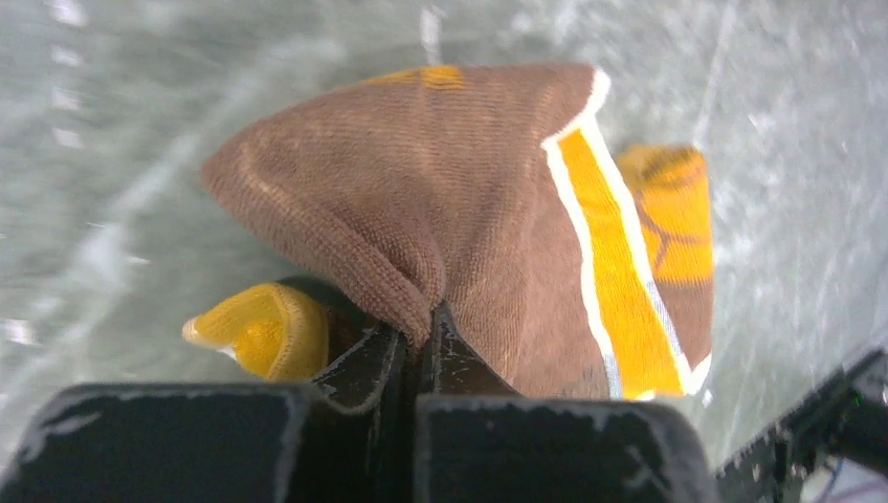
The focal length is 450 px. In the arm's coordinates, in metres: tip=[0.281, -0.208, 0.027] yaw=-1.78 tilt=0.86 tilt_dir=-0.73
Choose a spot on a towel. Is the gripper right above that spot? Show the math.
Towel: at (433, 183)
Spot straight below the gripper: (394, 291)
Offset right in the picture ≈ 0.004 m
Offset up in the picture ≈ 0.041 m
Picture right, in the arm's axes = (cos(yaw), sin(yaw)) = (cos(-1.78), sin(-1.78)) = (-0.208, -0.978)
Picture up, in the arm's axes = (-sin(yaw), cos(yaw)) = (0.978, -0.208)
Move = offset right × picture right + offset up × picture up = 0.004 × (-0.208, -0.978) + 0.041 × (0.978, -0.208) = (0.039, -0.012) m
Target = tip + move = (0.281, -0.208) + (0.039, -0.012) = (0.320, -0.220) m
Distance to move = √(0.039² + (-0.012)²) = 0.041 m
Lined up (within 0.02 m)? 0.041 ≥ 0.02, so no
